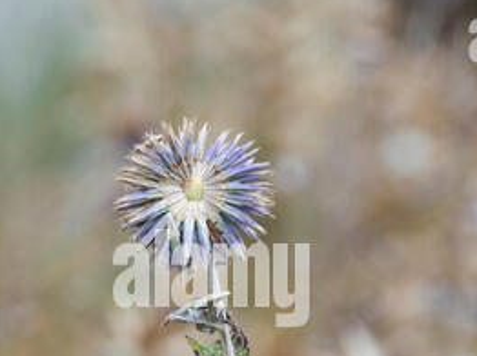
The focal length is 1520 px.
Query: Grasp planning: width of the globe thistle flower @ <193, 193>? In cm, please.
Result: 4.0 centimetres
